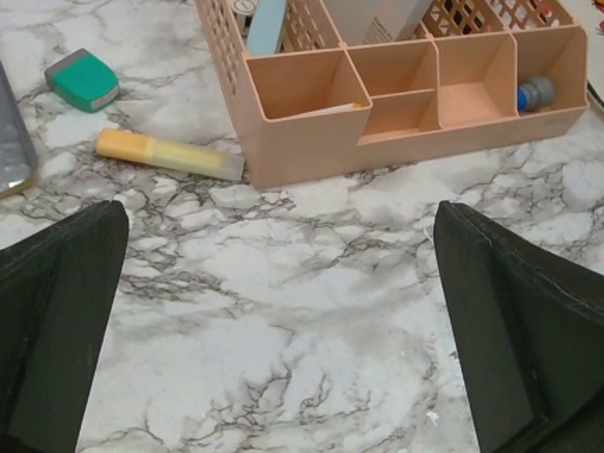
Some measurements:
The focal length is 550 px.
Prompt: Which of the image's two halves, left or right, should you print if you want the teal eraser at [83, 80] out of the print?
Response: Right

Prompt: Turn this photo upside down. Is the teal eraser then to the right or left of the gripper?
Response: Right

